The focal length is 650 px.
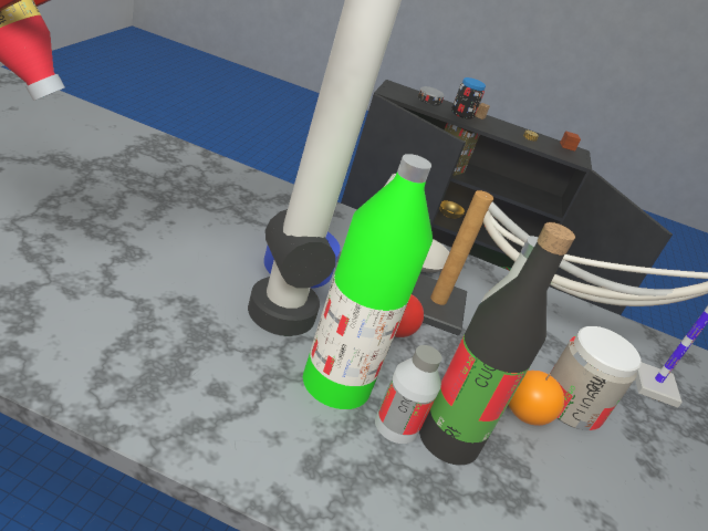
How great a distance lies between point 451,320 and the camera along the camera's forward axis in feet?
3.165

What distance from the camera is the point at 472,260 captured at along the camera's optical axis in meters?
1.160

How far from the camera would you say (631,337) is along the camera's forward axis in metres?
1.091

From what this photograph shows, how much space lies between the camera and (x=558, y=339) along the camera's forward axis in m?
1.029

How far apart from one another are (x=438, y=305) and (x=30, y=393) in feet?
1.866

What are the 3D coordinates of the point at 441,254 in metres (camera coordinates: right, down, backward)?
(0.150, -0.018, -1.115)

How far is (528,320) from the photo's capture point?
65.1cm

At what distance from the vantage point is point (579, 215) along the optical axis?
2123 mm

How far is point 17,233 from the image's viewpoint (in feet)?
2.869

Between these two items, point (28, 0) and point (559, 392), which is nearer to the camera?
point (28, 0)

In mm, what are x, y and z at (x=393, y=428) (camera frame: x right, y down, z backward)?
(45, 187, -747)

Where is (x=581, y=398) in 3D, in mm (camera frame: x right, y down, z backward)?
(288, 169, -836)

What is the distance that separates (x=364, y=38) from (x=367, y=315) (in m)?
0.287

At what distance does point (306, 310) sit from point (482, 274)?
396mm

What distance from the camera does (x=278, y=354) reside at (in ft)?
2.700

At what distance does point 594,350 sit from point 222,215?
1.956ft

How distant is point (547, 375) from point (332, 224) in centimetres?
46.1

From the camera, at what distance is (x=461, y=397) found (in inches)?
27.84

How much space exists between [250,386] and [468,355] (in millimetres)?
259
